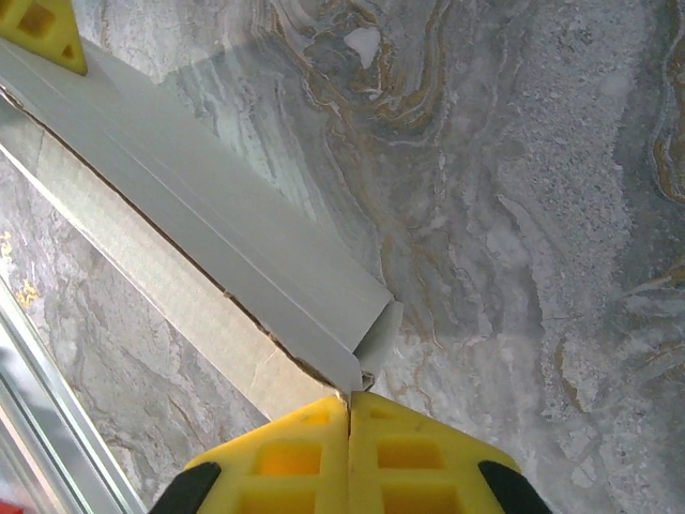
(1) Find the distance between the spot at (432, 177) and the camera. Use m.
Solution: Its depth is about 0.224 meters.
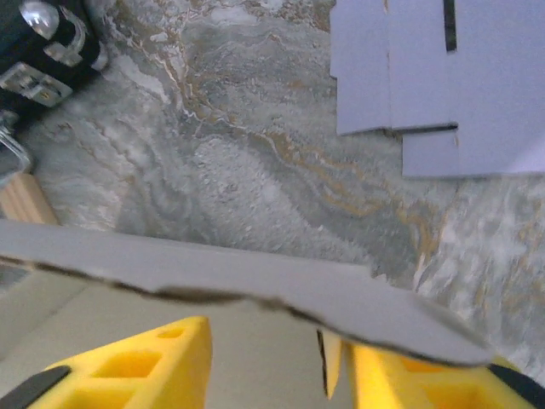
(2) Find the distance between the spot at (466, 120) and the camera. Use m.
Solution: Its depth is about 0.177 meters.
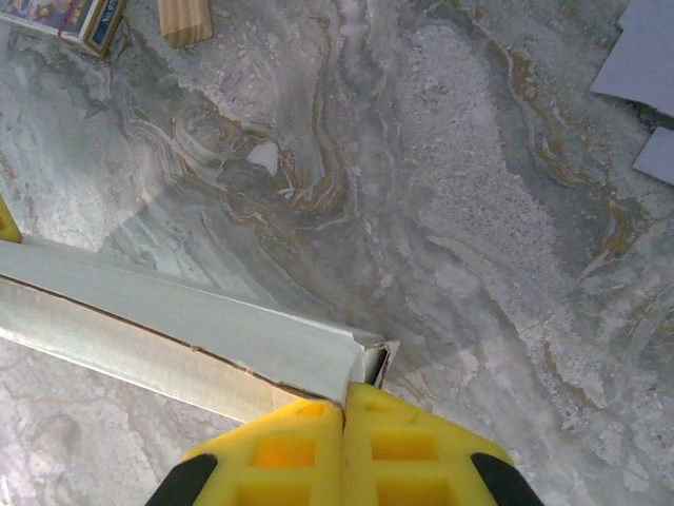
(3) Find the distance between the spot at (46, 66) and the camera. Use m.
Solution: Its depth is about 0.290 meters.
